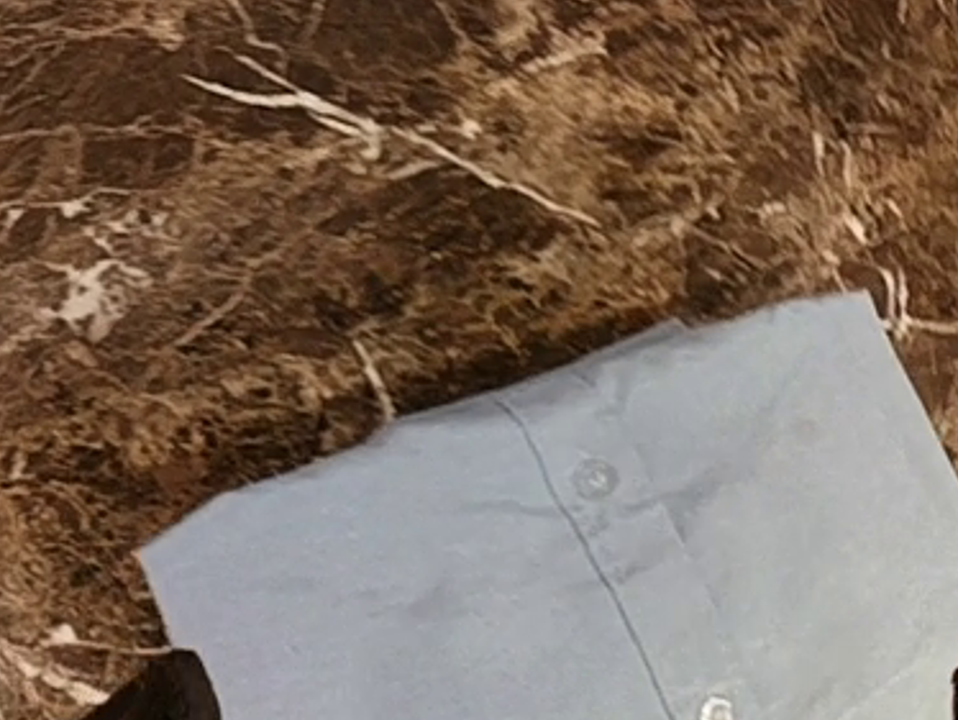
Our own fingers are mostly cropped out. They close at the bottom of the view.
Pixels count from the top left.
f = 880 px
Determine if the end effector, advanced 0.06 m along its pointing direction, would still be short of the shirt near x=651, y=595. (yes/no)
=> Yes.
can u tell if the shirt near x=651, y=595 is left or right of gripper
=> right
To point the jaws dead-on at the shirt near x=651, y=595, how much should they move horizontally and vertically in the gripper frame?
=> Right by 0.022 m, then down by 0.116 m.
